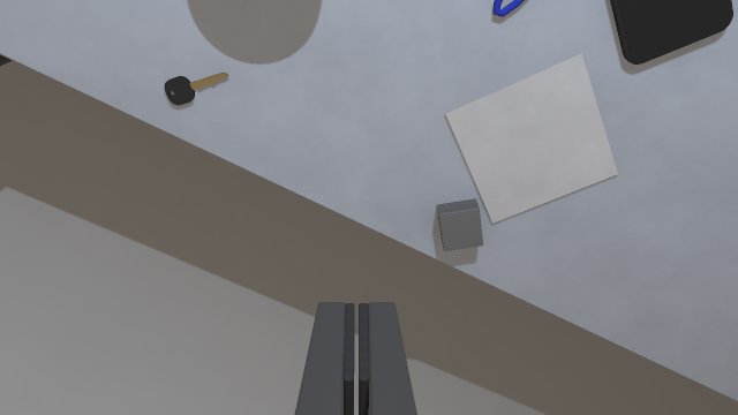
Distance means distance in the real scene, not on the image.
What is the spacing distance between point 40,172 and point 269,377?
1.231 ft

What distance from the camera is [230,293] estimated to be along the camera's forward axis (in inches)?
26.78

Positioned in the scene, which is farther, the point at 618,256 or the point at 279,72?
the point at 618,256

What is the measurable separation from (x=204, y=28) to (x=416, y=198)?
20.9 cm

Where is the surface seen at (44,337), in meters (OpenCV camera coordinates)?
(-0.291, 0.116, 0.511)

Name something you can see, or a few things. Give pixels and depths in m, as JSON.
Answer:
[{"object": "tile", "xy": [534, 140], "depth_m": 0.446}, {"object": "block", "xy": [460, 225], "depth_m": 0.464}, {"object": "key", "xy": [187, 88], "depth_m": 0.427}]

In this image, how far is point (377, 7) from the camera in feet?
1.32

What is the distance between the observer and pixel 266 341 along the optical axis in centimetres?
64.5

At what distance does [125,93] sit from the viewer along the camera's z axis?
1.419 feet

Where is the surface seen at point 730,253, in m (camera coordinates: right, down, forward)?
(0.315, 0.040, 0.497)

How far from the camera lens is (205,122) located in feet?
1.45

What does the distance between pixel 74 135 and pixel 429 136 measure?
565mm

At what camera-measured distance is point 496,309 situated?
3.232ft

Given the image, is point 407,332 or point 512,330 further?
point 512,330

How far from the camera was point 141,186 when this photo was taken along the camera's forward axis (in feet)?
2.51

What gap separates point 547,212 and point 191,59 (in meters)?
0.31

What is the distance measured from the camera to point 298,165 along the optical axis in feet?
1.51

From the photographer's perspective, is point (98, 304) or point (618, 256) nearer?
point (618, 256)
